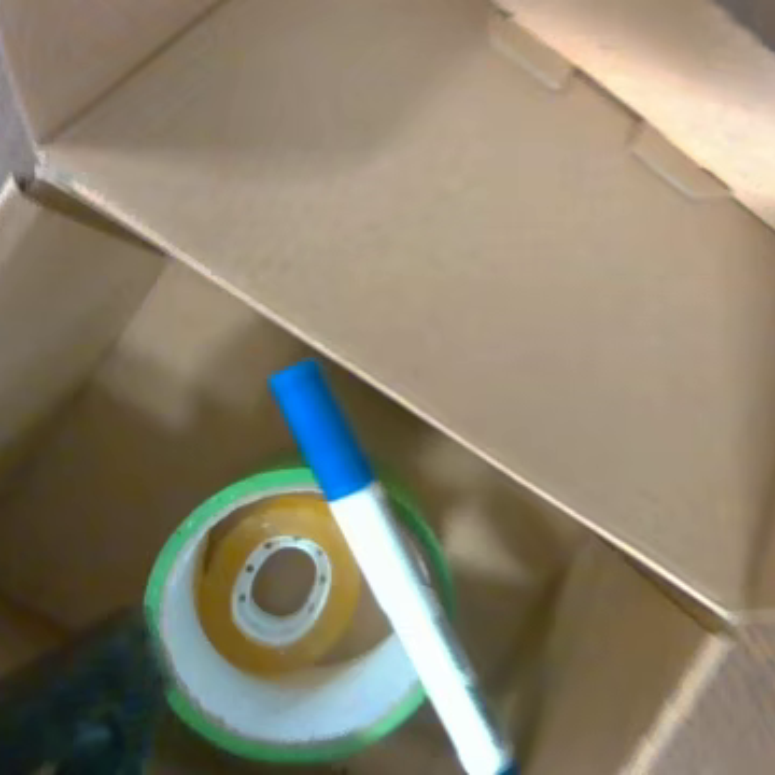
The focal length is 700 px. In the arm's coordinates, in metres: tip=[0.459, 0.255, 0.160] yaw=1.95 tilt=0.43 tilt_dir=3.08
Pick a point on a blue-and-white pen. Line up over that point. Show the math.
Blue-and-white pen: at (321, 431)
Spot straight below the gripper: (395, 460)
Error right in the picture ≈ -0.024 m
Error up in the picture ≈ 0.017 m
Picture right, in the arm's axes = (cos(yaw), sin(yaw)) = (cos(1.95), sin(1.95)) = (-0.370, 0.929)
Picture up, in the arm's axes = (-sin(yaw), cos(yaw)) = (-0.929, -0.370)
Move = error right × picture right + error up × picture up = -0.024 × (-0.370, 0.929) + 0.017 × (-0.929, -0.370) = (-0.007, -0.029) m
New position = tip + move = (0.459, 0.255) + (-0.007, -0.029) = (0.452, 0.226) m
Distance to move = √((-0.007)² + (-0.029)²) = 0.030 m
Lined up before the move (within 0.02 m)? 0.030 ≥ 0.02, so no
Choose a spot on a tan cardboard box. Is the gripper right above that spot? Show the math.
Tan cardboard box: at (532, 203)
Spot straight below the gripper: (395, 460)
Error right in the picture ≈ 0.032 m
Error up in the picture ≈ 0.080 m
Picture right, in the arm's axes = (cos(yaw), sin(yaw)) = (cos(1.95), sin(1.95)) = (-0.370, 0.929)
Picture up, in the arm's axes = (-sin(yaw), cos(yaw)) = (-0.929, -0.370)
Move = error right × picture right + error up × picture up = 0.032 × (-0.370, 0.929) + 0.080 × (-0.929, -0.370) = (-0.086, 0.000) m
New position = tip + move = (0.459, 0.255) + (-0.086, 0.000) = (0.373, 0.255) m
Distance to move = √((-0.086)² + 0.000²) = 0.086 m
Lined up (within 0.02 m)? 0.086 ≥ 0.02, so no
